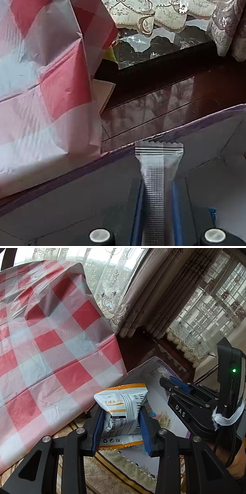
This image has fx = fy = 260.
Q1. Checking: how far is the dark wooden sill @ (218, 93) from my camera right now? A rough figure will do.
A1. Its depth is about 1117 millimetres.

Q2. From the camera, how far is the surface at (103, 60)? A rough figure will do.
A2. Depth: 529 millimetres.

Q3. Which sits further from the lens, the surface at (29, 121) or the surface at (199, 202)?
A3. Looks like the surface at (199, 202).

